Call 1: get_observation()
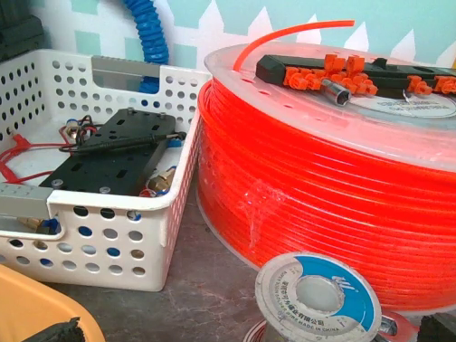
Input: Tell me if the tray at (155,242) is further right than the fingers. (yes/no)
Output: no
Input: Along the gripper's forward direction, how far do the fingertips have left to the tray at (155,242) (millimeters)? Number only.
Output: 106
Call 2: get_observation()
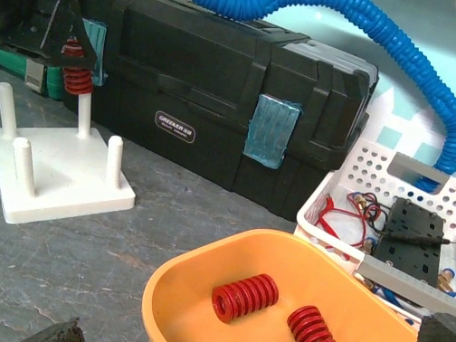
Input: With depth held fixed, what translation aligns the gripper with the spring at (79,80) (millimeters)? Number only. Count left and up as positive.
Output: (181, 32)
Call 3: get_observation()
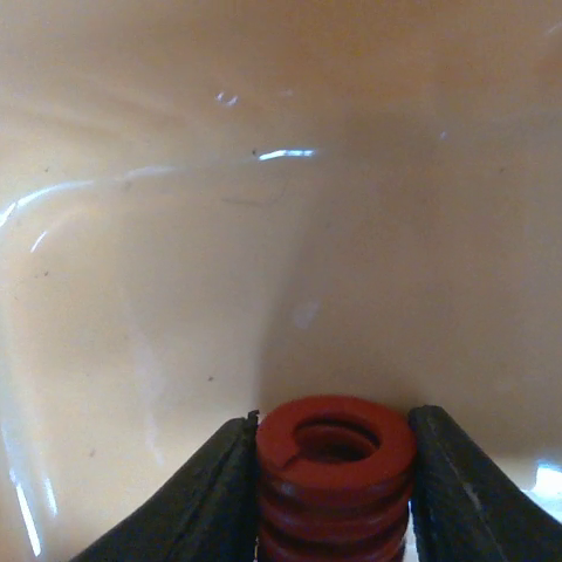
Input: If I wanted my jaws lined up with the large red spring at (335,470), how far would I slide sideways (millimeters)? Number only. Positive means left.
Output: -2
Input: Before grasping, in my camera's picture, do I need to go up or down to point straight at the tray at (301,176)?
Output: up
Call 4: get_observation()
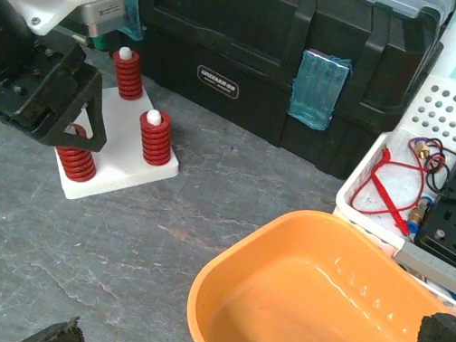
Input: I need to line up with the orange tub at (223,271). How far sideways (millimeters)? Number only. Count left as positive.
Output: 15
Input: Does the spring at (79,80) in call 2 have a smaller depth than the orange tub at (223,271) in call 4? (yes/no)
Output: no
